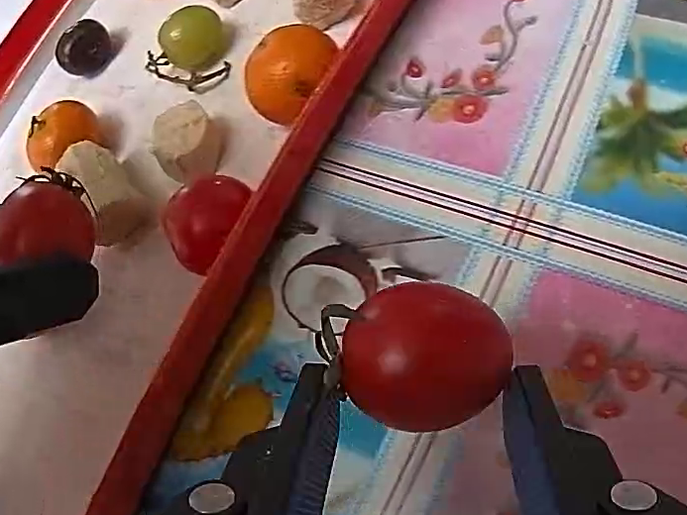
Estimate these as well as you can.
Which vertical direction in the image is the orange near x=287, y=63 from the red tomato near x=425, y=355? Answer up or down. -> up
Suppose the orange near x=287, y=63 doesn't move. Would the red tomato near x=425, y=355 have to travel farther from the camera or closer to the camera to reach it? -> farther
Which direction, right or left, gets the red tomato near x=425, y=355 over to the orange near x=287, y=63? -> left
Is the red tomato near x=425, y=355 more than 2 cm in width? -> Yep
